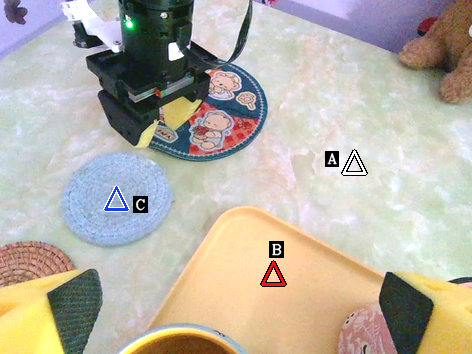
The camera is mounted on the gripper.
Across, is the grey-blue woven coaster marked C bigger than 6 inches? No
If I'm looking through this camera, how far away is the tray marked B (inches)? 10.5 inches
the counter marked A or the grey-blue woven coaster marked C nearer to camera The grey-blue woven coaster
